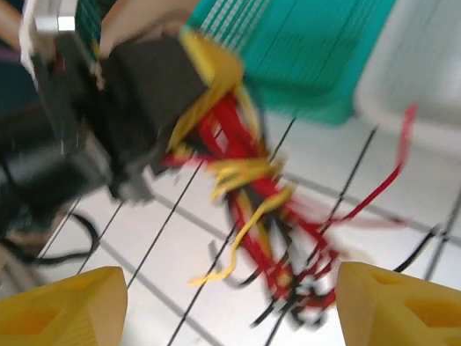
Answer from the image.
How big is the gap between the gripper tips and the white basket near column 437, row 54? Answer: 0.400m
